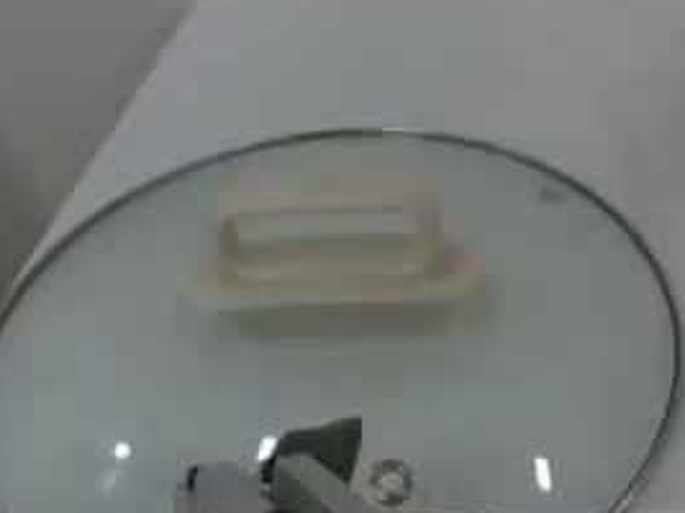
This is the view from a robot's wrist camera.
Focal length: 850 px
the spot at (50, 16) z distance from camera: 27 in
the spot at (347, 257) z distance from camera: 13 in
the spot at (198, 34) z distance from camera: 23 in
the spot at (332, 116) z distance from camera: 19 in
